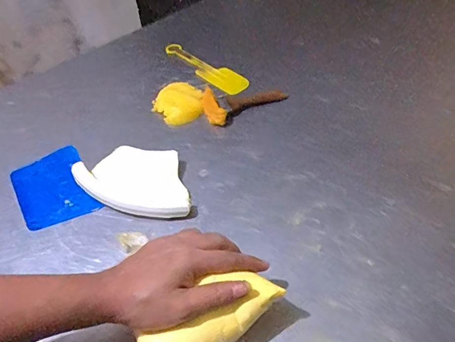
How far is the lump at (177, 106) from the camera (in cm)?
61.5
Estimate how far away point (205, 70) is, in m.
0.68
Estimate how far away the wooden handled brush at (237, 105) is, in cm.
60.0
